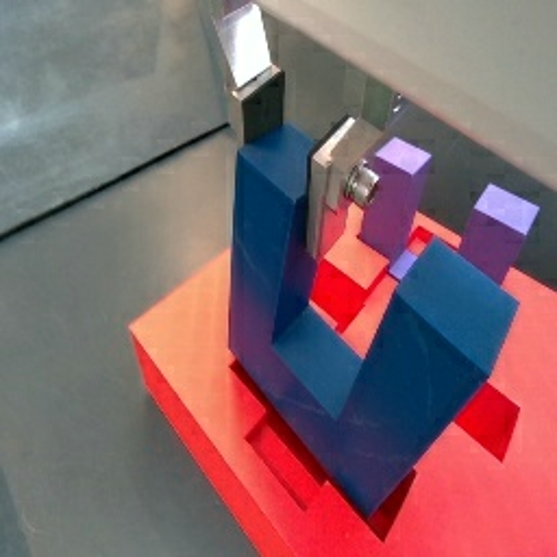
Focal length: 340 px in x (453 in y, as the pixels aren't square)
More than 20 cm between the camera and the spot at pixel <181, 164>? Write 1 for yes and 0 for no.
Answer:
1
Checking: how far is the spot at pixel <240, 177> from the spot at pixel <62, 59>? Roughly is fine. Tell me briefly.
Answer:
About 38 cm.
So how far away from us is the spot at pixel <170, 399> in this picture? Roughly is fine. Answer in a sentence.
Answer:
It's roughly 21 cm from the lens.
From where this photo was taken, how far away is the spot at pixel <188, 192>? Roughly is fine. Tell me briefly.
Answer:
Maybe 40 cm.
I'm trying to figure out how much farther back the spot at pixel <62, 59> is than the spot at pixel <172, 349>. Any idea? Roughly is fine. Answer in a sentence.
Answer:
Depth difference is 19 cm.
What is the distance between the spot at pixel <497, 196> and the spot at pixel <170, 399>, measured point to point? Roughly is fine. Tell me briefly.
Answer:
Looks like 22 cm.
